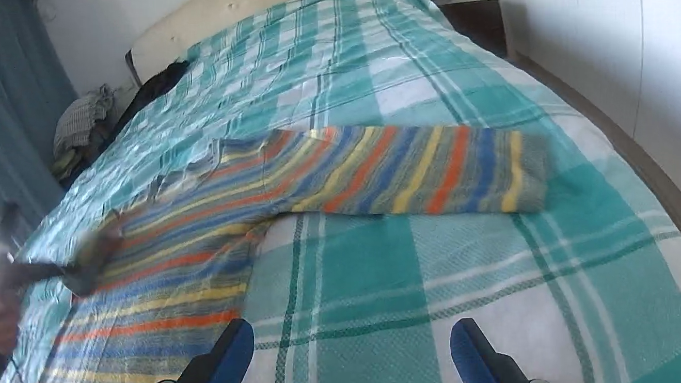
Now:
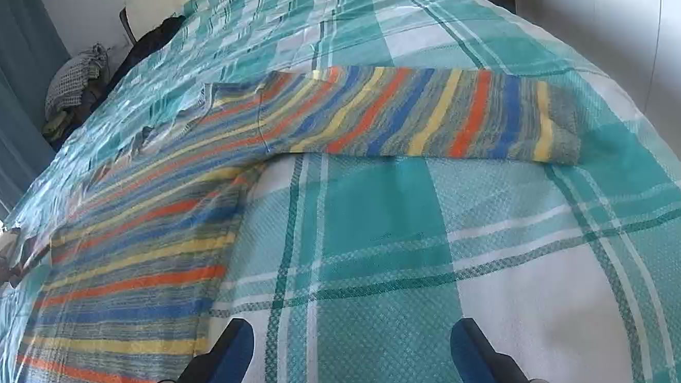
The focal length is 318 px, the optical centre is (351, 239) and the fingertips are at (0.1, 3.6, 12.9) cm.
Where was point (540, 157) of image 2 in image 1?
[508, 207]
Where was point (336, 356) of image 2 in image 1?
out of view
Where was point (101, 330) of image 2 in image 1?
[127, 365]
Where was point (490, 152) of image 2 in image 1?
[463, 206]
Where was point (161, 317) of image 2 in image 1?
[184, 355]
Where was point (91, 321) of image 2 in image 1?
[116, 357]
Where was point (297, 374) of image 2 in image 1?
out of view
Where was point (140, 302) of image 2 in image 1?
[164, 342]
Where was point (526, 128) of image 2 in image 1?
[498, 180]
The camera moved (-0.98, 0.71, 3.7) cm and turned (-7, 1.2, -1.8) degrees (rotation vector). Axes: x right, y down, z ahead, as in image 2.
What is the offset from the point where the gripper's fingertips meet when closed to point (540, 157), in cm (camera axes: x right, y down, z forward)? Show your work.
Same point in image 1: (508, 207)
Lens distortion: too large to triangulate
Depth by eye ≈ 17.4 cm
Right of the camera ≈ 12.2 cm
Down from the camera ≈ -5.3 cm
From the fingertips = (right, down, depth) - fingertips = (12.2, -5.3, 17.4) - (0.1, 3.6, 12.9) = (12.1, -8.9, 4.5) cm
Between the fingers? no
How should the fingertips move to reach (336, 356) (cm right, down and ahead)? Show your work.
Same point in image 1: out of view, so can't triangulate
Depth by eye ≈ 14.5 cm
Right of the camera ≈ -0.7 cm
Down from the camera ≈ 5.6 cm
From the fingertips = (right, down, depth) - fingertips = (-0.7, 5.6, 14.5) - (0.1, 3.6, 12.9) = (-0.8, 2.0, 1.6) cm
Between the fingers? no
